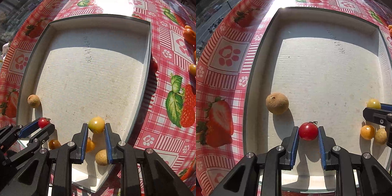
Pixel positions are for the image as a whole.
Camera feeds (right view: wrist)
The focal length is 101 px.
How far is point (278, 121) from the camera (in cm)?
12.5
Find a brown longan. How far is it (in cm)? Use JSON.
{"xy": [277, 103], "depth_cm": 10.5}
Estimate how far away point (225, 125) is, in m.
0.117
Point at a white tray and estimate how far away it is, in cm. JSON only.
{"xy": [324, 70], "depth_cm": 13.5}
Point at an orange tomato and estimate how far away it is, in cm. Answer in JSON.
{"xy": [367, 132], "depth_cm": 11.3}
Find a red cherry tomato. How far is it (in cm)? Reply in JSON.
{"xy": [308, 133], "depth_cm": 10.4}
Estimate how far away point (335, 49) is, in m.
0.140
